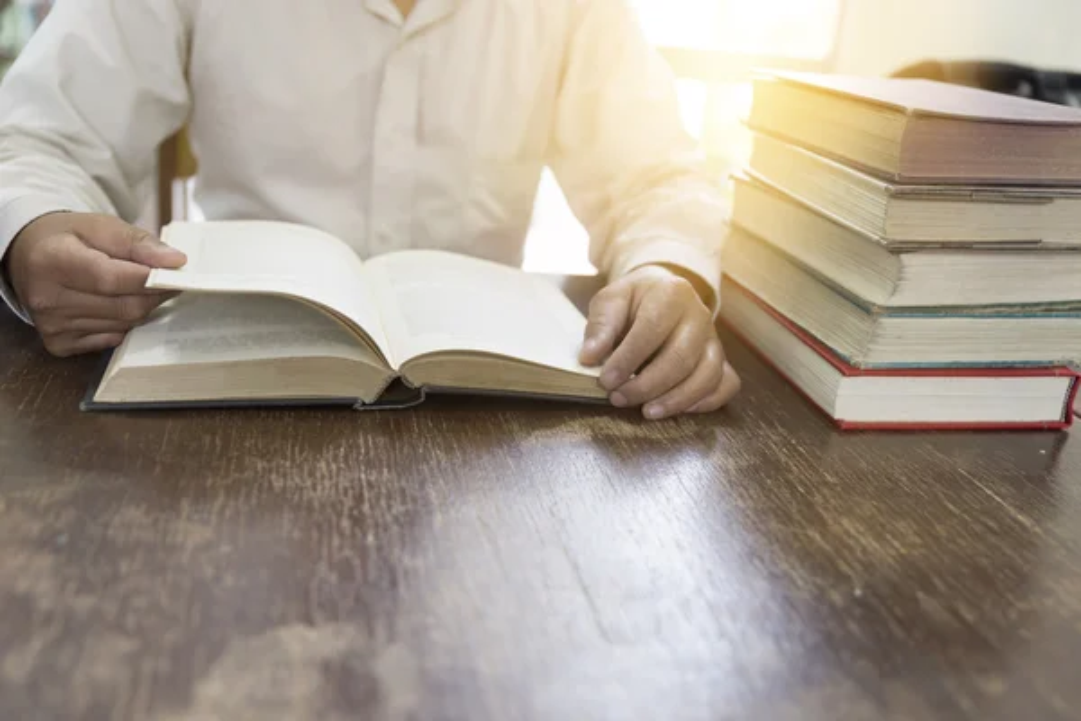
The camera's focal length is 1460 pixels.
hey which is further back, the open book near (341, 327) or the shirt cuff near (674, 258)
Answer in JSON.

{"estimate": "shirt cuff"}

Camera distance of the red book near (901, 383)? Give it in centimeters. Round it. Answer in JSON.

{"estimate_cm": 89}

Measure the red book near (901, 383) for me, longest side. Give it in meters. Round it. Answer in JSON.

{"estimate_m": 0.22}

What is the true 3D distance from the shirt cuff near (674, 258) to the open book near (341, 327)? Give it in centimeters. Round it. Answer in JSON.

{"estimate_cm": 26}

